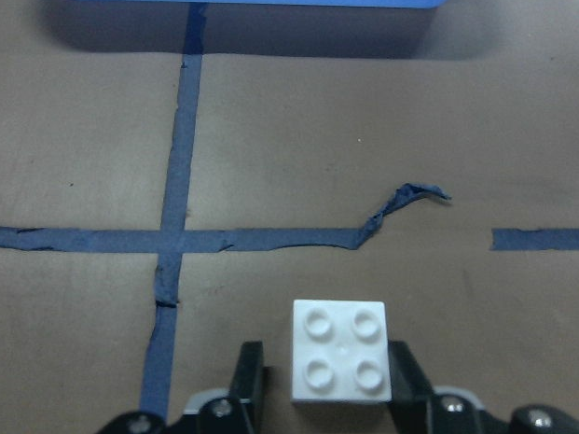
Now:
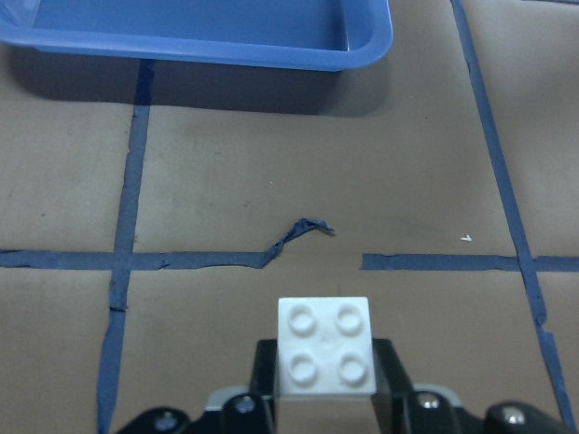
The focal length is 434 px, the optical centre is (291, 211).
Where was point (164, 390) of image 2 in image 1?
hidden
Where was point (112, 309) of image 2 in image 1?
[159, 304]
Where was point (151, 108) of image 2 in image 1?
[204, 57]
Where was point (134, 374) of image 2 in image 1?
[190, 395]
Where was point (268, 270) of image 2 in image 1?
[365, 251]
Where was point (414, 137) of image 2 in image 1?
[540, 82]
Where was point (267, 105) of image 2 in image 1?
[346, 49]
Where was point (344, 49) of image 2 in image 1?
out of view
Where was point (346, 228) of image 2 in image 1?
[465, 196]
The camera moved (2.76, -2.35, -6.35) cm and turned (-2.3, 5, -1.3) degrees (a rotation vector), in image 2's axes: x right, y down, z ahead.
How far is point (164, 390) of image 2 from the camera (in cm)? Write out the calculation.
Match in image 1: hidden, so can't triangulate
Depth by eye ≈ 21.4 cm
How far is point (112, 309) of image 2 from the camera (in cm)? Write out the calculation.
Match in image 1: (159, 304)
Lens distortion: small
With the camera's turn undone = (159, 304) rotated by (2.3, -5, 1.3) degrees = (116, 285)
Parallax in y = 285 - 309 = -24 px
Pixels from centre = 285 - 211 = 74 px
Depth = (focal length * move down - pixels from centre * move ahead) / parallax = (434 * (-2.35) - 74 * (-6.35)) / (-24) = (-1019.9 - (-469.9)) / (-24) = -550 / (-24) = 22.9 cm
